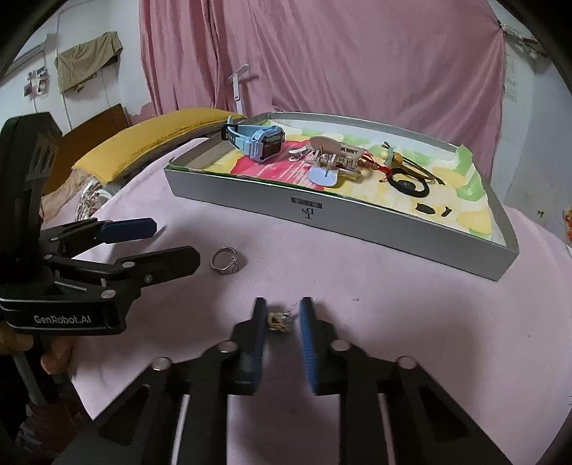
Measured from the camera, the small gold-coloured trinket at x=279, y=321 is 4.6 in away.
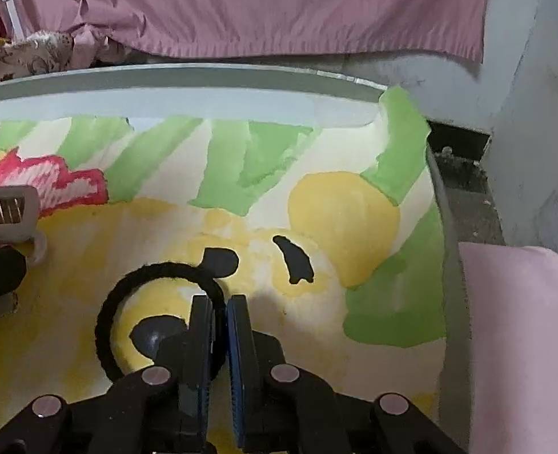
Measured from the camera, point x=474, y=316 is 5.5 in away.
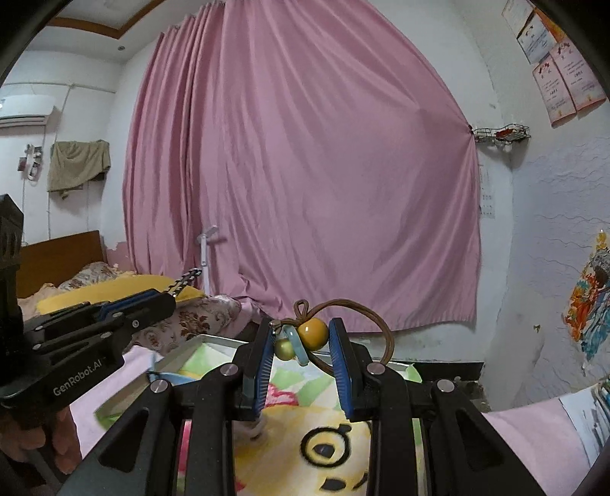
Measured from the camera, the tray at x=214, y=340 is 14.5 in away.
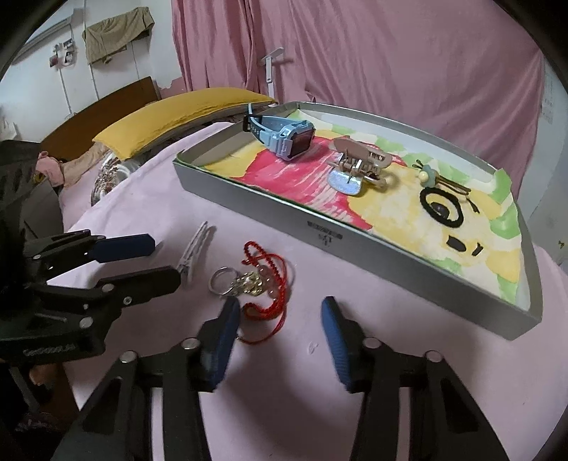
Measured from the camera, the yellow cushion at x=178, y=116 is 19.6 in away.
